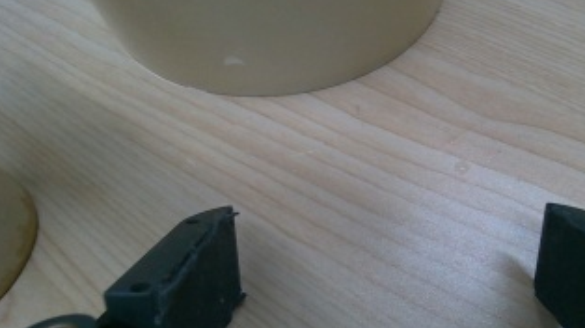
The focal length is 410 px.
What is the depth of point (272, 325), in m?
0.098
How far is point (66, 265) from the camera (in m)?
0.106
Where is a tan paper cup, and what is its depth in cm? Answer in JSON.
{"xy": [239, 36], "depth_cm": 11.2}
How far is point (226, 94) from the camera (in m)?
0.134
